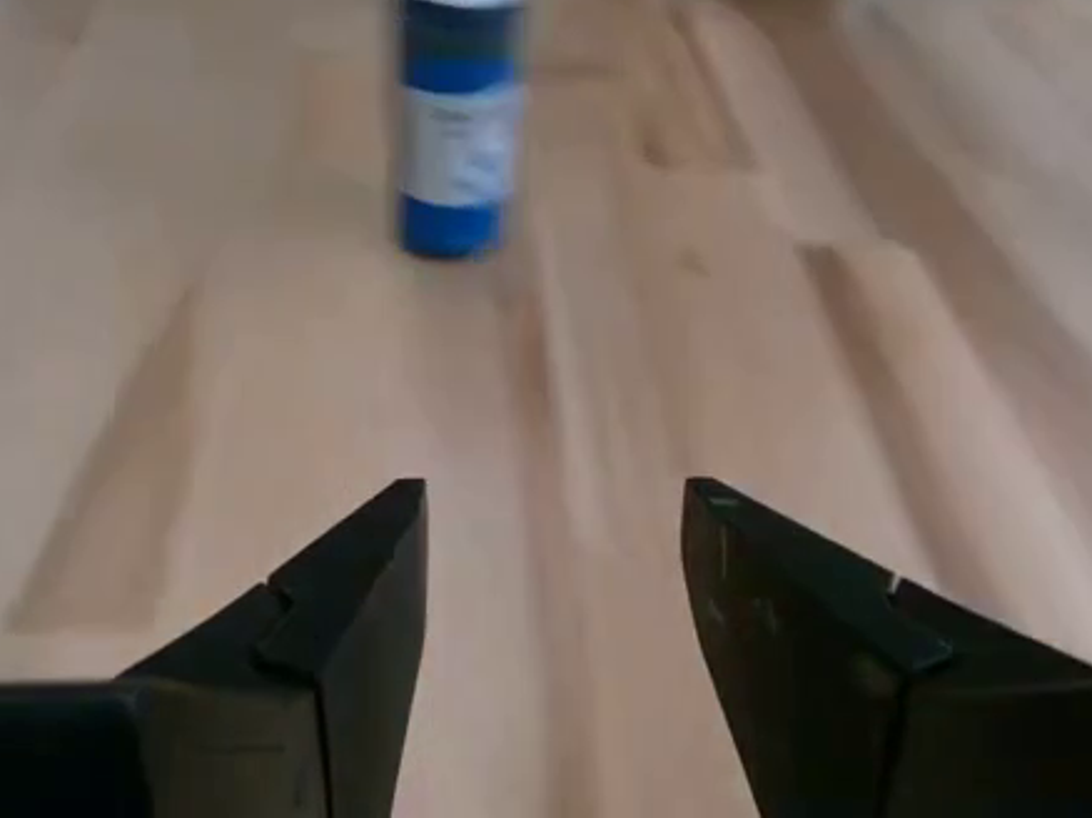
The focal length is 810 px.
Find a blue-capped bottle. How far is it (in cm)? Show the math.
Pixel: (442, 193)
Opposite edges: (400, 88), (520, 90)
Apparent size = √((520 - 400)² + (90 - 88)²) = 120 px
Real size ≈ 3.2 cm
Depth = focal length × real size / apparent size = 810 × 3.2 / 120 = 21.6 cm
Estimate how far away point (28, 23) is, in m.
0.331
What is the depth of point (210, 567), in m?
0.185
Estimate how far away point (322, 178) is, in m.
0.279
